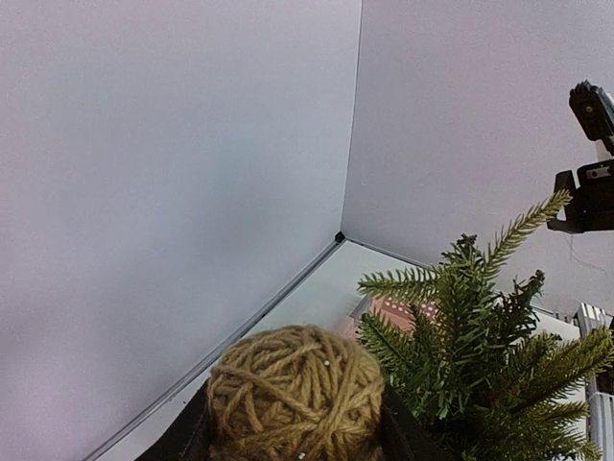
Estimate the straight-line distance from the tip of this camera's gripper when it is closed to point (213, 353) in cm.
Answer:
53.3

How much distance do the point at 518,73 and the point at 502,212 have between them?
1.082ft

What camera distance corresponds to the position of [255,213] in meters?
0.571

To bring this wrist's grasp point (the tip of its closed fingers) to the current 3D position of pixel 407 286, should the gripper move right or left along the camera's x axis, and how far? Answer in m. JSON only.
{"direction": "right", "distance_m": 0.053}

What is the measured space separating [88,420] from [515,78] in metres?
0.998

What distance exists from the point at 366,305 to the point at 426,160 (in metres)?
0.390

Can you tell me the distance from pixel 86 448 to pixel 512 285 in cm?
98.6

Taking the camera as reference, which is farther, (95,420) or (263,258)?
(263,258)

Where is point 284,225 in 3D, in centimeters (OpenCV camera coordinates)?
(-2.8, 0.0, 67.0)

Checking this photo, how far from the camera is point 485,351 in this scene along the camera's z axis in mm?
154

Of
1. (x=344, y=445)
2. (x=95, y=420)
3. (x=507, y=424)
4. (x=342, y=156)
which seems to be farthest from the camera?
(x=342, y=156)

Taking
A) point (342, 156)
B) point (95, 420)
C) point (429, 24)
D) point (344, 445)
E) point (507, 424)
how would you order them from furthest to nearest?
point (342, 156) > point (429, 24) > point (95, 420) > point (507, 424) > point (344, 445)

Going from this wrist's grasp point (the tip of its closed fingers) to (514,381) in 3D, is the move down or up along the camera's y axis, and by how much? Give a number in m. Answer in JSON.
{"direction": "down", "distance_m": 0.035}

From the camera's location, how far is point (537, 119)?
558 mm

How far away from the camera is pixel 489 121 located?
0.623m

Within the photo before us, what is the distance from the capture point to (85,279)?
319mm

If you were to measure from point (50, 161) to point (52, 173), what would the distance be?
0.039ft

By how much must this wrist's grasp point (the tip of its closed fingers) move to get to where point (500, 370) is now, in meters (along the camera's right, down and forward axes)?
(0.117, 0.031, 0.058)

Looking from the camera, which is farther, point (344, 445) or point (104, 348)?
point (104, 348)

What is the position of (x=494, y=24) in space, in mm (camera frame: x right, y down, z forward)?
(420, -428, 520)

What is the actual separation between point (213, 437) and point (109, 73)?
13.30 inches

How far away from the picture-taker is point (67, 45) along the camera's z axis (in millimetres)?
222

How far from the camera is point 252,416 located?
6.3 centimetres

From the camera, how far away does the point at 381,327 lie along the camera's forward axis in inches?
6.05

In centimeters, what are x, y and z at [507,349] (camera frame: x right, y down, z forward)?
(12.0, 7.1, 15.2)

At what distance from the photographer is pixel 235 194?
1.670 feet

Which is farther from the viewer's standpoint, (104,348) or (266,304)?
(266,304)
